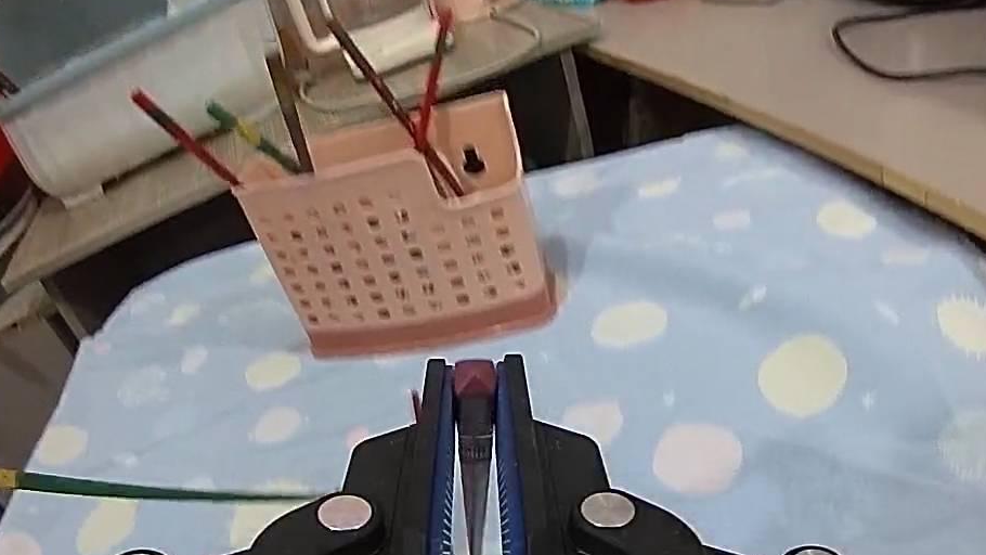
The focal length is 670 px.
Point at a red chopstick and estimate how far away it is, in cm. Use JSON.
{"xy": [180, 136], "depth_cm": 39.2}
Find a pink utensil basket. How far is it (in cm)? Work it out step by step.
Position in the image: (385, 262)
Edge pixels: (367, 125), (419, 348)
Apparent size = √((419 − 367)² + (348 − 125)²) = 229 px
Actual size ≈ 15.9 cm
Depth = focal length × actual size ÷ apparent size = 670 × 15.9 ÷ 229 = 46.5 cm
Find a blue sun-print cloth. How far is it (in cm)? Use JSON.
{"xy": [788, 356], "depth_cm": 35.4}
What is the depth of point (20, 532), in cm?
37.0
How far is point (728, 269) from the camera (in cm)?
43.1
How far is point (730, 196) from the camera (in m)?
0.519
